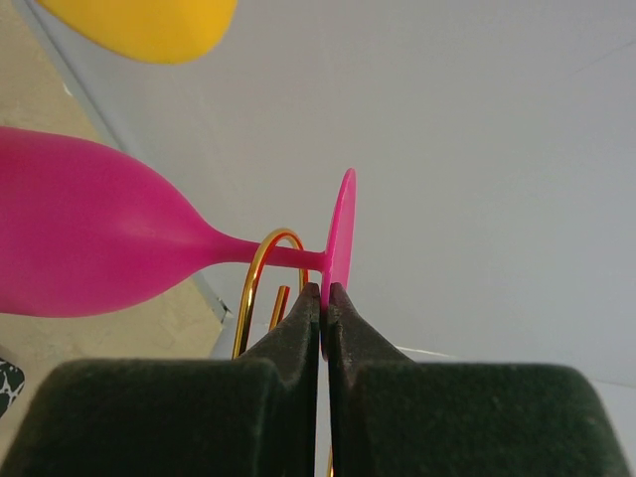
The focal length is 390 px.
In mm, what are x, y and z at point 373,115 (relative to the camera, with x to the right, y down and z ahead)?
(41, -107, 326)

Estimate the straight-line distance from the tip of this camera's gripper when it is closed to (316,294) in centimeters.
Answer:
2.3

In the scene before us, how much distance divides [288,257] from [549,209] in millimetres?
295

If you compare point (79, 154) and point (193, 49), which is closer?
point (193, 49)

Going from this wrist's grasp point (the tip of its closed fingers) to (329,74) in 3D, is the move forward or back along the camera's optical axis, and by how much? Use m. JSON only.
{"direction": "forward", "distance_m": 0.159}

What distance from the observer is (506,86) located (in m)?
0.280

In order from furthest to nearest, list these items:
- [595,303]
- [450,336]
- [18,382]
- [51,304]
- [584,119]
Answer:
[450,336] → [595,303] → [18,382] → [584,119] → [51,304]

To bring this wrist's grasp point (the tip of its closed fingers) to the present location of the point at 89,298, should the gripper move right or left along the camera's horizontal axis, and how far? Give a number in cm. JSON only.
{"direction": "left", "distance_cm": 8.9}

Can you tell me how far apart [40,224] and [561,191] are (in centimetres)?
36.2

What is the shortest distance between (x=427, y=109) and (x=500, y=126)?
0.058 metres

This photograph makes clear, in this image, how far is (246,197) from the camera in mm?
442

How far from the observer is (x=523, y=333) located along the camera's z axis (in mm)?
496

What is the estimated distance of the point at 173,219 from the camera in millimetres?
151

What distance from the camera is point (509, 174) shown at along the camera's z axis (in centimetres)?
33.3

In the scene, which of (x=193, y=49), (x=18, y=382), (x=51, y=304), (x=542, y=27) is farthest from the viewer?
(x=18, y=382)

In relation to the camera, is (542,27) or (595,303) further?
(595,303)

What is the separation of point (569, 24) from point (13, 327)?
471 millimetres

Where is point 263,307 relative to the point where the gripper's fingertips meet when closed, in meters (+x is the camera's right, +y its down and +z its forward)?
(-0.097, 0.087, 0.483)

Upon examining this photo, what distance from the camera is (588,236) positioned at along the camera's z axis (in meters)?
0.357

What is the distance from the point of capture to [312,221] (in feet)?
1.458

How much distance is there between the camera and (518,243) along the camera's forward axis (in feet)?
1.274

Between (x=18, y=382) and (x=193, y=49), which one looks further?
(x=18, y=382)

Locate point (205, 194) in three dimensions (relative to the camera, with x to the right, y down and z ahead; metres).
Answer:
(-0.139, -0.058, 0.454)

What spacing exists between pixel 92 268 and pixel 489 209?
0.332m

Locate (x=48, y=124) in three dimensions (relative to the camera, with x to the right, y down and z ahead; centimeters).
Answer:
(-24.0, -10.3, 33.4)

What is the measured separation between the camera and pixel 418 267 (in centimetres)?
45.7

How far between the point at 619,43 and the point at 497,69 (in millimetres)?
70
